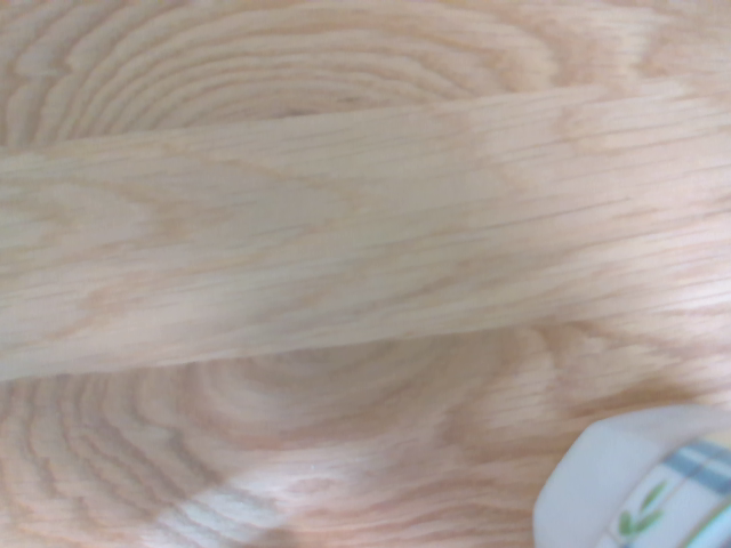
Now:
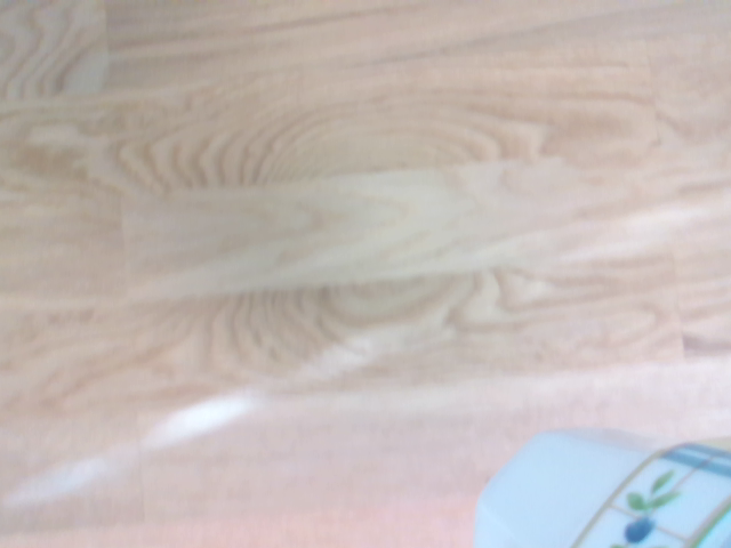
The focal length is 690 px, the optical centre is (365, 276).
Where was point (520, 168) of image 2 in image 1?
[598, 107]
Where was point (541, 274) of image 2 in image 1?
[641, 332]
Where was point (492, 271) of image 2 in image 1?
[538, 327]
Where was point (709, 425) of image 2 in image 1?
out of view
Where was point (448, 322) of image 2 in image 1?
[446, 436]
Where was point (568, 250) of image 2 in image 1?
[696, 281]
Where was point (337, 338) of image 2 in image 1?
[216, 471]
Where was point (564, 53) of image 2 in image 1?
out of view
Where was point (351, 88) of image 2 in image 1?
out of view
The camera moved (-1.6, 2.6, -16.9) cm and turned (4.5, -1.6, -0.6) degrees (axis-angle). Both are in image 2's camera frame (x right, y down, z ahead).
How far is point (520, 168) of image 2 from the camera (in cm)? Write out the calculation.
Same point in image 1: (598, 107)
Lens distortion: small
With the camera's turn undone = (598, 107) rotated by (-4.5, 1.6, 0.6) degrees = (617, 165)
Disparity in x = 617 - 520 = 97 px
Pixels from centre = 617 - 365 = 252 px
Depth = (focal length × move right - pixels from centre × move ahead) / disparity = (690 × (-1.6) - 252 × (-16.9)) / 97 = (-1104 - (-4258.8)) / 97 = 3154.8 / 97 = 32.5 cm
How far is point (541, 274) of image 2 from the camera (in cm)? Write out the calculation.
Same point in image 1: (641, 332)
Lens distortion: small
With the camera's turn undone = (641, 332) rotated by (-4.5, 1.6, 0.6) degrees = (666, 391)
Disparity in x = 666 - 541 = 125 px
Pixels from centre = 666 - 365 = 301 px
Depth = (focal length × move right - pixels from centre × move ahead) / disparity = (690 × (-1.6) - 301 × (-16.9)) / 125 = (-1104 - (-5086.9)) / 125 = 3982.9 / 125 = 31.9 cm
